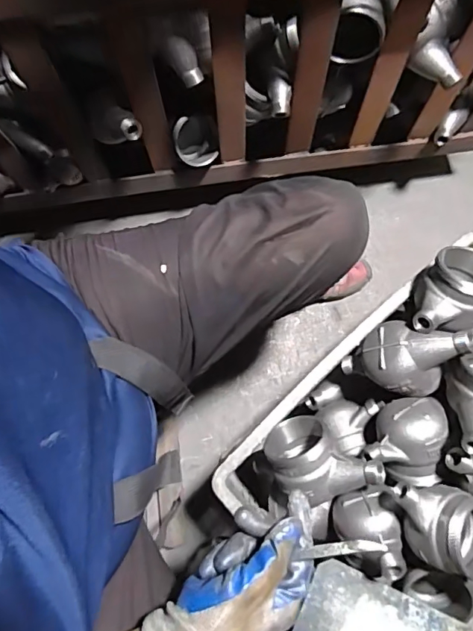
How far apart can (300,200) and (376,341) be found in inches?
9.14

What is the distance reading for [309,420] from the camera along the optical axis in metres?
0.578

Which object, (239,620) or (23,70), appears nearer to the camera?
(239,620)

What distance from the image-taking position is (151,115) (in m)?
0.660

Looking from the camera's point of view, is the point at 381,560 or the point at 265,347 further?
the point at 265,347

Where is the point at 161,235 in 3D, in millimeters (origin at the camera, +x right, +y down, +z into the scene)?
(-73, -78, 452)

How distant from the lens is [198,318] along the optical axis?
44.6cm

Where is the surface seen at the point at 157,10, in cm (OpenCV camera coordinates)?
(-8.2, -31.7, 48.7)

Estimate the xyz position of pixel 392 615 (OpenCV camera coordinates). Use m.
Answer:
(0.174, 0.336, 0.523)

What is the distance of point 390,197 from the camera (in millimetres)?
918

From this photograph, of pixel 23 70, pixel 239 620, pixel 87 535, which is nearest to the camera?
pixel 87 535

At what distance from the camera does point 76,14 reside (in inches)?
18.81

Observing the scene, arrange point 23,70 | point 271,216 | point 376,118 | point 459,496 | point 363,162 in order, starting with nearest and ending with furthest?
point 271,216, point 459,496, point 23,70, point 376,118, point 363,162

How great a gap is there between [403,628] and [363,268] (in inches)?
21.32

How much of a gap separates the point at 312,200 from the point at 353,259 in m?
0.075

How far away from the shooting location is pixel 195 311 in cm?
44.3

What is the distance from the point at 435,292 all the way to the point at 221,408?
436mm

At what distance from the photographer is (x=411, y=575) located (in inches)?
20.74

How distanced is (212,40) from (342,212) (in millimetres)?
294

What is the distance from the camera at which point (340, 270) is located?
0.460m

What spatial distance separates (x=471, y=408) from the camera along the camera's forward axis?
0.507 metres

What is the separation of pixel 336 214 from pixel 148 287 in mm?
185

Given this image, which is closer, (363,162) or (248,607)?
(248,607)
